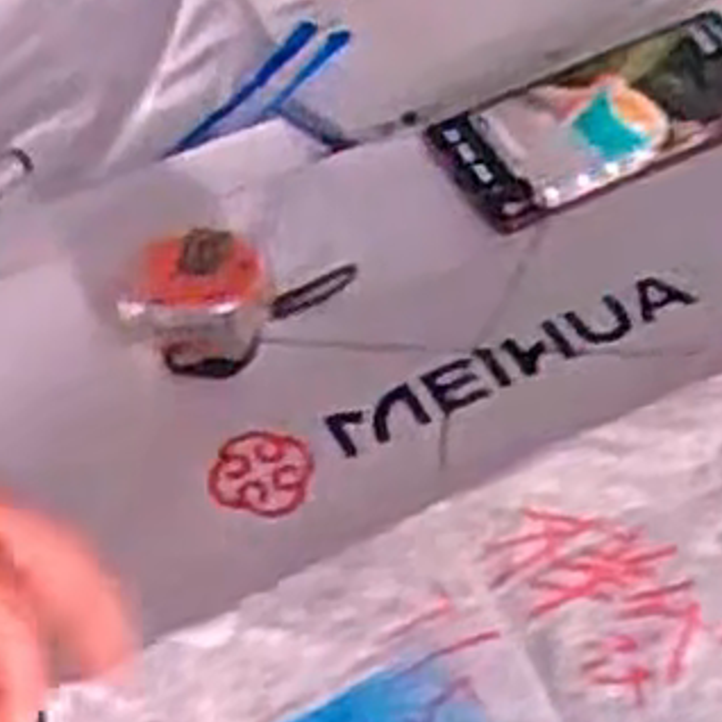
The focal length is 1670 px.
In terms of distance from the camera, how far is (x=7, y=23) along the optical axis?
0.842 meters

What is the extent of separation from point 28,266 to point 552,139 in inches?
9.89

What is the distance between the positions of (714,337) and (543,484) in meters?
0.143

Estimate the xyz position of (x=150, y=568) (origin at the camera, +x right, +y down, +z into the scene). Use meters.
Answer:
(-0.093, 0.092, 0.729)

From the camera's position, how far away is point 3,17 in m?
0.850

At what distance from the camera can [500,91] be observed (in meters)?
0.823

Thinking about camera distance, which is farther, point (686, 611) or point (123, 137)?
point (123, 137)

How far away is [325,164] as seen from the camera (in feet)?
2.592

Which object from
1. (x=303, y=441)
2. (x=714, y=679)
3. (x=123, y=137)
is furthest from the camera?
(x=123, y=137)

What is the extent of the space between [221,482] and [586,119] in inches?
10.34

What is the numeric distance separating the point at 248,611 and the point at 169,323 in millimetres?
167

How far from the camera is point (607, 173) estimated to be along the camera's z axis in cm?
77.9

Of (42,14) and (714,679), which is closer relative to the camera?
(714,679)

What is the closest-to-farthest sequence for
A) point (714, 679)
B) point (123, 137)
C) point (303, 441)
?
point (714, 679)
point (303, 441)
point (123, 137)

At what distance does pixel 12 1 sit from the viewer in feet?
2.791

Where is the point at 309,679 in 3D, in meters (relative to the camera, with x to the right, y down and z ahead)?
(-0.018, 0.111, 0.573)

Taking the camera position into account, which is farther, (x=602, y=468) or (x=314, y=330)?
(x=314, y=330)

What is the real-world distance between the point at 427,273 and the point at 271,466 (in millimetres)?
121

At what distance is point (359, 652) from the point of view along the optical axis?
577mm

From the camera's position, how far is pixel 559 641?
0.575 metres

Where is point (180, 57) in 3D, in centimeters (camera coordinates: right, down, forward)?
(-9.0, -15.0, 83.2)

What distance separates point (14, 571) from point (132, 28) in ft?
1.528

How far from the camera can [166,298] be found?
2.330 feet
